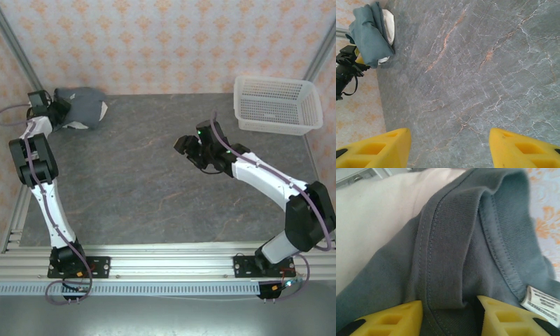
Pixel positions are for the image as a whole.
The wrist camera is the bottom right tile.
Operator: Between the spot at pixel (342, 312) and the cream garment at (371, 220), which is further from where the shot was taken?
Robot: the cream garment at (371, 220)
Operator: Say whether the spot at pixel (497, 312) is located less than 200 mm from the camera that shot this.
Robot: yes
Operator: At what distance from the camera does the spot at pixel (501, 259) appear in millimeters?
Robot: 106 mm
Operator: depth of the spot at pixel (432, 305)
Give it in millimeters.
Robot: 84 mm
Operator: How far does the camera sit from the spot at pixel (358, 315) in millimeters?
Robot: 71 mm
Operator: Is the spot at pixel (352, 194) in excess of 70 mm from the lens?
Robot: yes
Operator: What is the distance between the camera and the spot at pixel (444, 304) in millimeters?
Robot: 83 mm
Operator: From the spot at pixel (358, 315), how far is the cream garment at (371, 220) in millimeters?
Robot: 82 mm
